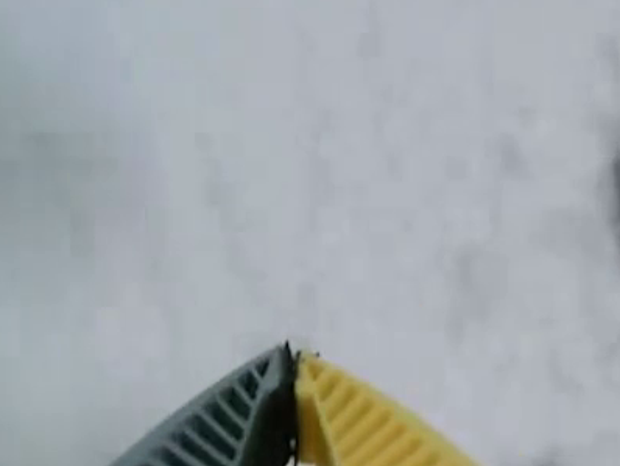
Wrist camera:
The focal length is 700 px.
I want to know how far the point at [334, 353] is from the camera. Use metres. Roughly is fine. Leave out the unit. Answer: 0.21
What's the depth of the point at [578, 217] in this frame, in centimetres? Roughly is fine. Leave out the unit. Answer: 20
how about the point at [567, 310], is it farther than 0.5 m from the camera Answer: No
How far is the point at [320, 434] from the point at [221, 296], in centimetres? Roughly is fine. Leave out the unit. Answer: 10
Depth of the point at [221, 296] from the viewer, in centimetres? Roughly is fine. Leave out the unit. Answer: 21
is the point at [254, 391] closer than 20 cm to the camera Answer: Yes
